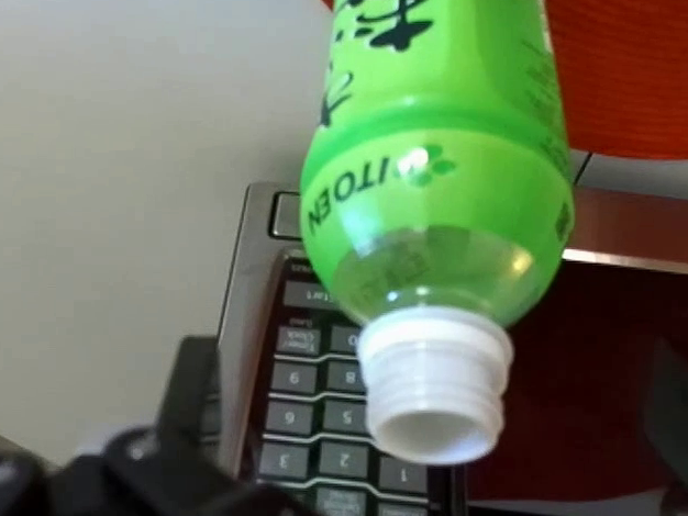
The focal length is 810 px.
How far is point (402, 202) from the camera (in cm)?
16.7
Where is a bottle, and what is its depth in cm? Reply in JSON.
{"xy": [433, 178], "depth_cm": 16.7}
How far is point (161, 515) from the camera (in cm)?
10.0
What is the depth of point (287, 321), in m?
0.31
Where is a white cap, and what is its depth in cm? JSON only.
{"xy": [433, 348], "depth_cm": 15.6}
